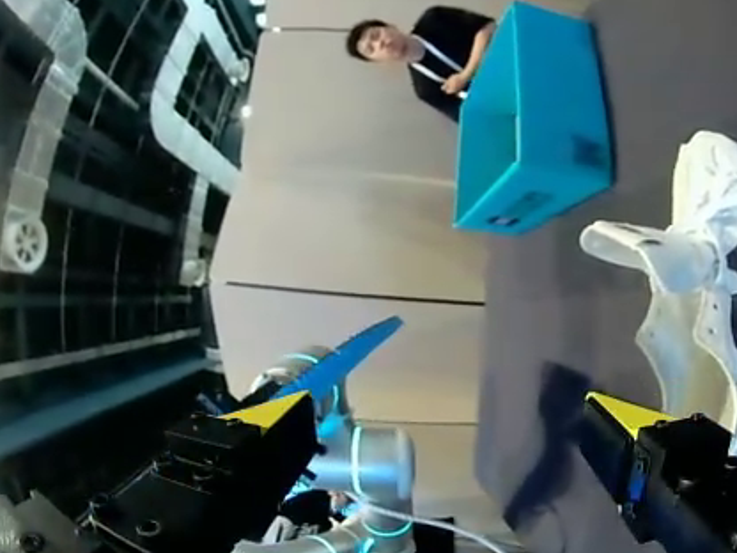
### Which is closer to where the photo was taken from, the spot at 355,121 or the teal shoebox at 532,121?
the teal shoebox at 532,121

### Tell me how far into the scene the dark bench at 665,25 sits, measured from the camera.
25 cm

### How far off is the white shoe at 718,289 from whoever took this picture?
15 cm

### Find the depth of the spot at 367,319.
178 cm

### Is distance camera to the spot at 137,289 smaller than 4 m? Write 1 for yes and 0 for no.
0

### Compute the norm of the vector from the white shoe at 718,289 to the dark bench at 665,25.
35 cm

